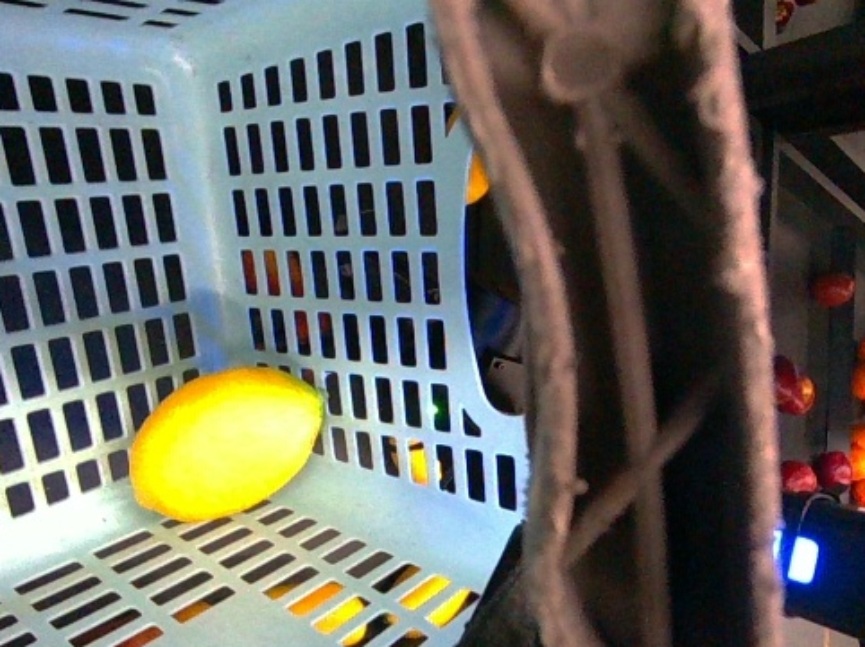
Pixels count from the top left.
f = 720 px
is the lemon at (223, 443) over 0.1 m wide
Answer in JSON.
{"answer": false}
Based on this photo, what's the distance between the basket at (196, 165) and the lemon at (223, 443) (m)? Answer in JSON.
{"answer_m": 0.124}
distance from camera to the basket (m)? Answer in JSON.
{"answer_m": 0.316}
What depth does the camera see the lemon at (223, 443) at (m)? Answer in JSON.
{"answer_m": 0.305}
